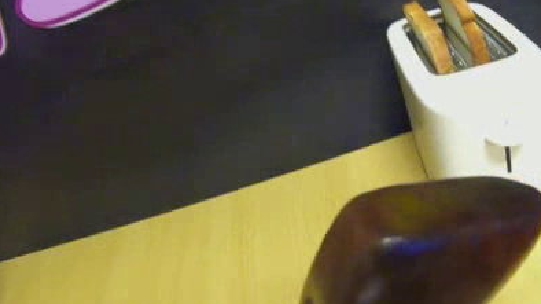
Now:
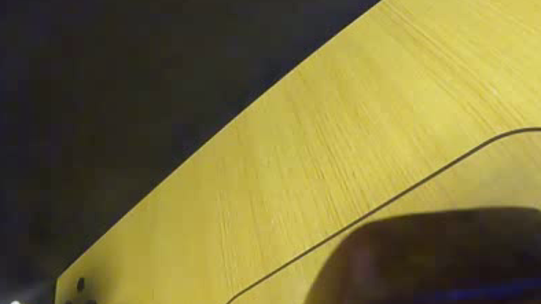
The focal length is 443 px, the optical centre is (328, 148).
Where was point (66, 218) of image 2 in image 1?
out of view
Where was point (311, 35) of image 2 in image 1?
[179, 191]
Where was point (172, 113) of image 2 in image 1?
[64, 212]
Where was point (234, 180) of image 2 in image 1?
[90, 275]
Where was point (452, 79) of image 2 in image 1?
[240, 278]
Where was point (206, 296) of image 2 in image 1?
out of view
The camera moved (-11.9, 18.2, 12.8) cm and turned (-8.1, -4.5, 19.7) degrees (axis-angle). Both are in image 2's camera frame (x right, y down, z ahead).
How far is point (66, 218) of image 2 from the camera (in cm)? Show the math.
Same point in image 1: out of view, so can't triangulate
Estimated depth ≈ 50.3 cm
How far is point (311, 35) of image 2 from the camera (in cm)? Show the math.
Same point in image 1: (179, 191)
Lens distortion: too large to triangulate
Estimated depth ≈ 47.1 cm
